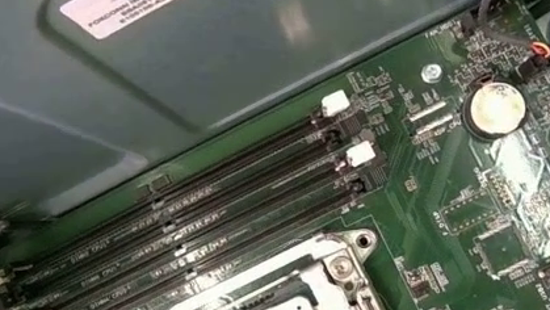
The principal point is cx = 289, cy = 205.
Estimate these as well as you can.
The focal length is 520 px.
### in camera coordinates (x right, y down, z forward), what is the position of the coin battery? use meters.
(0.076, -0.036, 0.193)

